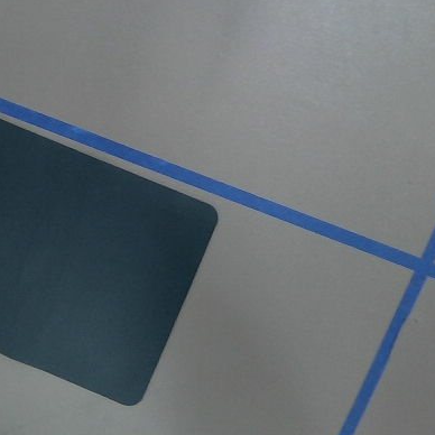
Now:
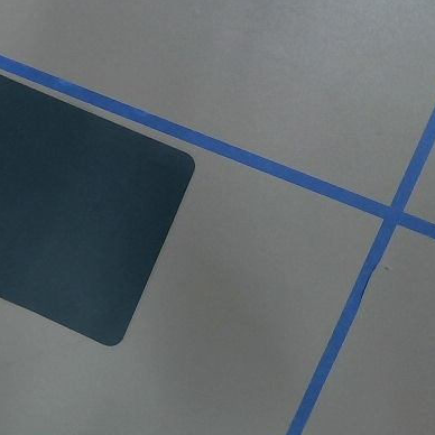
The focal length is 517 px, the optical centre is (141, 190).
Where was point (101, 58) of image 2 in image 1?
[116, 104]
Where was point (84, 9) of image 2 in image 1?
[97, 51]
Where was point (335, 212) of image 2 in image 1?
[365, 264]
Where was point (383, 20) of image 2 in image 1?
[416, 65]
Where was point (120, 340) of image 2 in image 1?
[139, 399]
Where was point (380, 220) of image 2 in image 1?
[411, 272]
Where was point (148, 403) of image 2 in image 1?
out of view
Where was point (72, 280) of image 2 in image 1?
[88, 339]
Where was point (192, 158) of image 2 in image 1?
[215, 210]
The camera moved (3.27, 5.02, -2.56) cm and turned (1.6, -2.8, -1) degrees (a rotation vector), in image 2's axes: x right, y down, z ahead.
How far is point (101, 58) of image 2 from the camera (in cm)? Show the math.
In image 1: (116, 104)
Lens distortion: small
With the camera's turn undone = (116, 104) rotated by (-1.6, 2.8, 1) degrees = (143, 119)
Parallax in y = 119 - 58 = 61 px
Pixels from centre = 119 - 190 = -71 px
Depth = (focal length × move down - pixels from centre × move ahead) / parallax = (517 × 5.02 - (-71) × (-2.56)) / 61 = (2595.34 - 181.76) / 61 = 2413.58 / 61 = 39.6 cm
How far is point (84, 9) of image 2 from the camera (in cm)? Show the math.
In image 1: (97, 51)
Lens distortion: small
With the camera's turn undone = (97, 51) rotated by (-1.6, 2.8, 1) degrees = (125, 66)
Parallax in y = 66 - 9 = 57 px
Pixels from centre = 66 - 190 = -124 px
Depth = (focal length × move down - pixels from centre × move ahead) / parallax = (517 × 5.02 - (-124) × (-2.56)) / 57 = (2595.34 - 317.44) / 57 = 2277.9 / 57 = 40.0 cm
